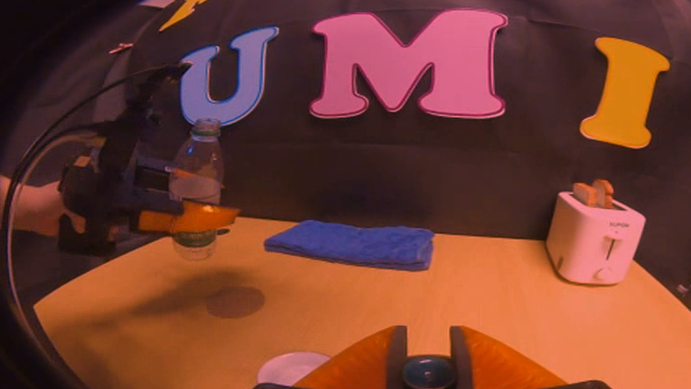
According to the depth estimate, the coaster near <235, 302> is 16.6 inches from the camera.
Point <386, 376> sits 3.3 inches from the camera.
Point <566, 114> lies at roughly 16.5 inches from the camera.
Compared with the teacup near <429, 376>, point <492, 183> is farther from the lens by 18.0 inches.
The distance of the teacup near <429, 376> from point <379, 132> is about 21.6 inches.
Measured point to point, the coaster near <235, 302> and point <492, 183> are 21.7 inches apart.
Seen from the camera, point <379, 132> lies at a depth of 23.1 inches.
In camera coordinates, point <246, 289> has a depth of 18.4 inches.
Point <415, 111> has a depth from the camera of 21.5 inches.
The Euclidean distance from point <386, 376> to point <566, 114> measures 22.8 inches.
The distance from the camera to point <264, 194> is 30.2 inches.
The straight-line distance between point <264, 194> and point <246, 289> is 13.9 inches.
